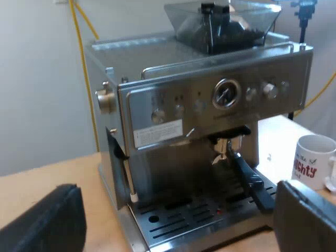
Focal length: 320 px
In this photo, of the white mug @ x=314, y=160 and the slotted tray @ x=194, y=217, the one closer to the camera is the slotted tray.
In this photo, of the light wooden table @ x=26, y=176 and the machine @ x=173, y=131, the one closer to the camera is the machine.
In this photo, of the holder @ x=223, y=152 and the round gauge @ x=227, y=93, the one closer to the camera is the round gauge.
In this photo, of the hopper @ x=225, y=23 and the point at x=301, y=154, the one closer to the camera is the hopper @ x=225, y=23.
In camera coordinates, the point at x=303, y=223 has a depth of 10 centimeters.
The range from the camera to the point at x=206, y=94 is 43 centimeters.
